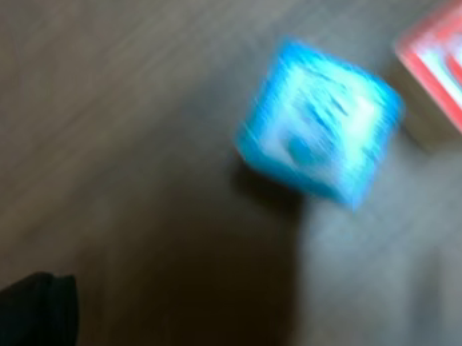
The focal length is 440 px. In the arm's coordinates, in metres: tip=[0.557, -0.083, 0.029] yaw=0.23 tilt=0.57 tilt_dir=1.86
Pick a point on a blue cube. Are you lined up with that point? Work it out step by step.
Blue cube: at (325, 118)
Spot straight below the gripper: (269, 272)
Error right in the picture ~ 0.013 m
Error up in the picture ~ 0.040 m
Picture right, in the arm's axes = (cos(yaw), sin(yaw)) = (cos(0.23), sin(0.23)) = (0.974, 0.228)
Picture up, in the arm's axes = (-sin(yaw), cos(yaw)) = (-0.228, 0.974)
Move = error right * picture right + error up * picture up = 0.013 * (0.974, 0.228) + 0.040 * (-0.228, 0.974) = (0.004, 0.042) m
Goal = tip + move = (0.557, -0.083) + (0.004, 0.042) = (0.561, -0.041) m
Distance to move = sqrt(0.004**2 + 0.042**2) = 0.042 m
Lined up (within 0.02 m)? 0.042 >= 0.02, so no
